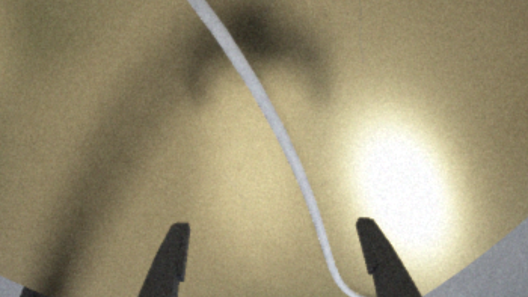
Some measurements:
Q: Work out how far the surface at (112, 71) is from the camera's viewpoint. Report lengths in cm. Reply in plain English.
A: 14.4 cm from the camera.
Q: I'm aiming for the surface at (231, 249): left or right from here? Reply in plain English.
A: Left, that's it.
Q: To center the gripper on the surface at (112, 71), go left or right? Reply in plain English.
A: Left, I think.
